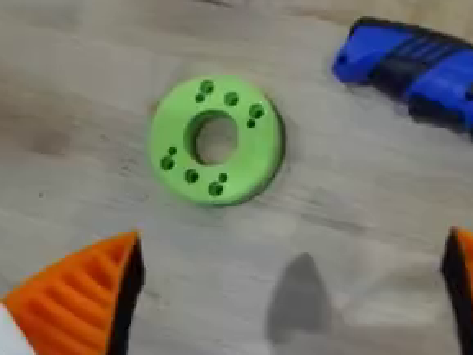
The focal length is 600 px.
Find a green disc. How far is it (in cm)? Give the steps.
Pixel: (207, 97)
Endpoints: (151, 139), (282, 139)
Size in the image = 282 - 151 = 131 px
Real size: about 8.9 cm
Distance = focal length * real size / size in the image = 600 * 8.9 / 131 = 40.8 cm
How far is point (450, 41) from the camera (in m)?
0.366
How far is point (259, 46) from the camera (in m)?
0.420
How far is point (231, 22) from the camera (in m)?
0.425
